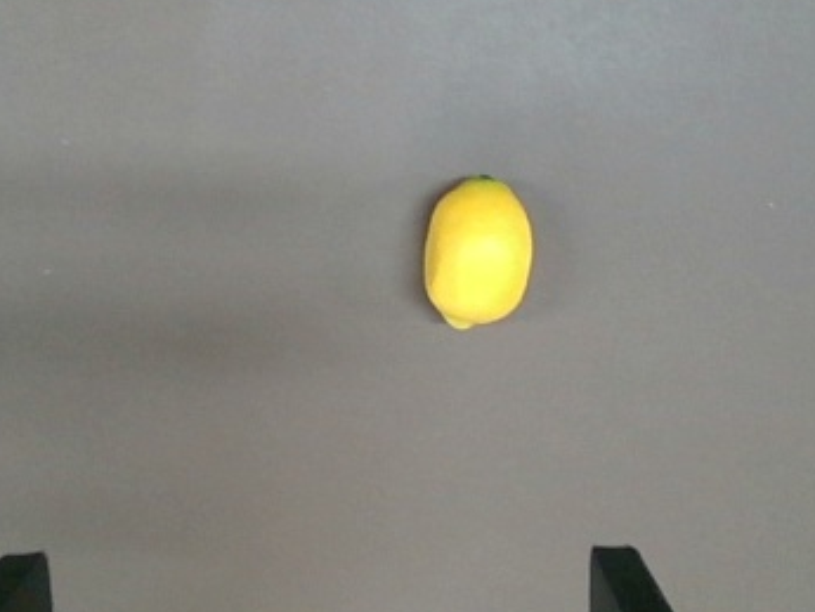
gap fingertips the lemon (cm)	36.7
